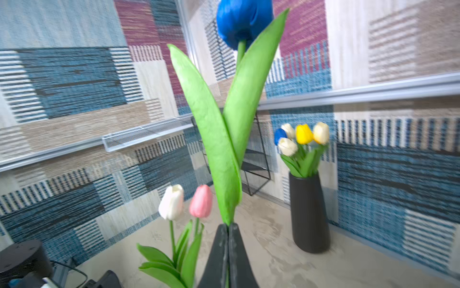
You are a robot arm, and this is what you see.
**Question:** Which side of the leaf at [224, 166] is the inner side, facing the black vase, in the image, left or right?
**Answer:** right

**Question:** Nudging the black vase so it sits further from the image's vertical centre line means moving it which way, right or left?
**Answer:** right

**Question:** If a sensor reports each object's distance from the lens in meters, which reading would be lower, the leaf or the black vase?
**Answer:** the leaf

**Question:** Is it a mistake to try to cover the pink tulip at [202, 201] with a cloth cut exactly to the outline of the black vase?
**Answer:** no

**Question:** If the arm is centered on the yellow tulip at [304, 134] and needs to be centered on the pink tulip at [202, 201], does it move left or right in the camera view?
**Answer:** left

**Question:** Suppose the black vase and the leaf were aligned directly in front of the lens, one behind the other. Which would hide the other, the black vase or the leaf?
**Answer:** the leaf

